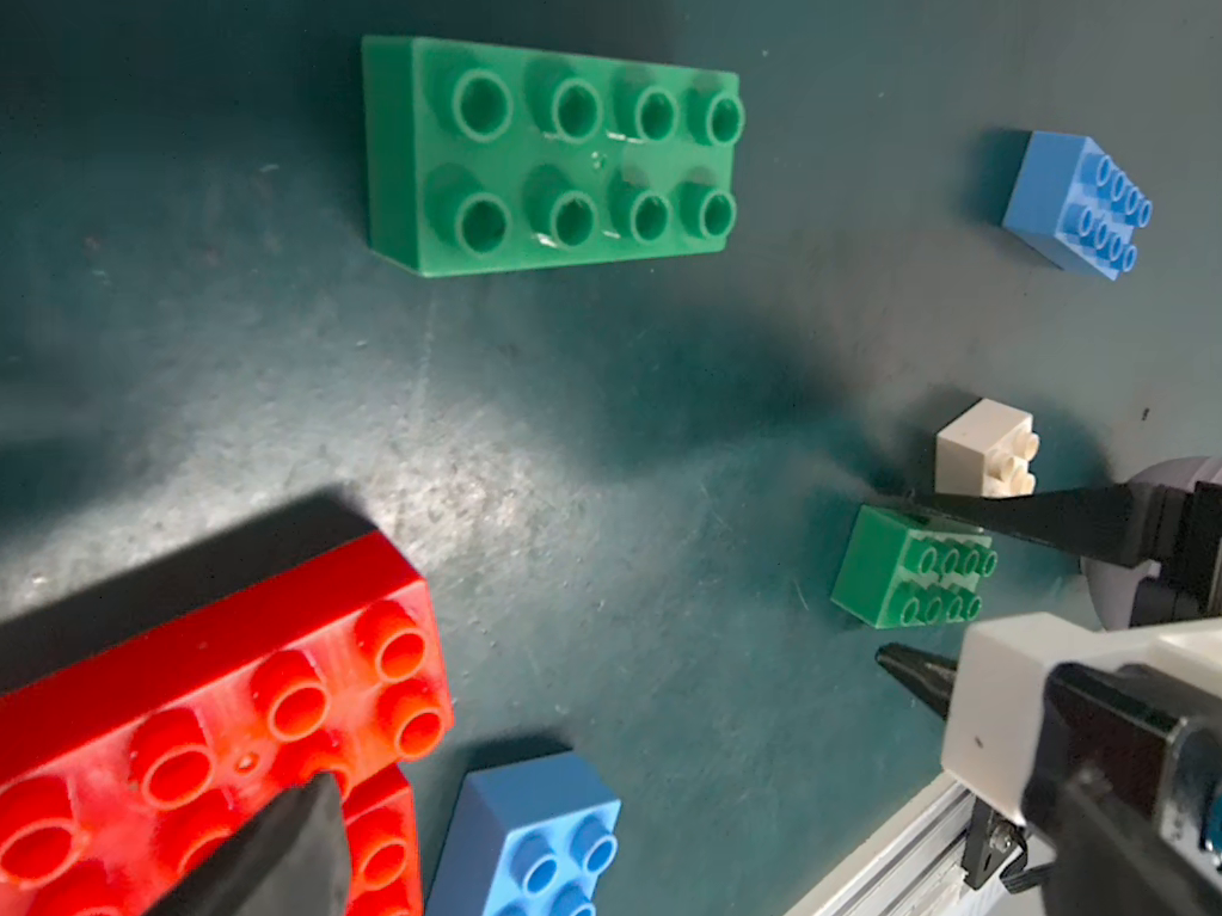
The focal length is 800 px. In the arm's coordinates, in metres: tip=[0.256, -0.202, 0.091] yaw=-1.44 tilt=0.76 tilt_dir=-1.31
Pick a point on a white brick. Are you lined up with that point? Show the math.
White brick: pixel (992, 446)
Where the gripper would land, going straight down: (410, 559)
Gap right in the picture ≈ 0.189 m
Gap up in the picture ≈ -0.033 m, after correcting for the viewing angle (in raw pixels, the point is above the landing spot)
Picture right, in the arm's axes = (cos(yaw), sin(yaw)) = (cos(-1.44), sin(-1.44)) = (0.130, -0.991)
Picture up, in the arm's axes = (-sin(yaw), cos(yaw)) = (0.991, 0.130)
Move = gap right × picture right + gap up × picture up = 0.189 × (0.130, -0.991) + (-0.033) × (0.991, 0.130) = (-0.008, -0.192) m
Target = tip + move = (0.256, -0.202) + (-0.008, -0.192) = (0.248, -0.394) m
Length of the move = √((-0.008)² + (-0.192)²) = 0.192 m
Lined up (within 0.02 m)? 0.192 ≥ 0.02, so no
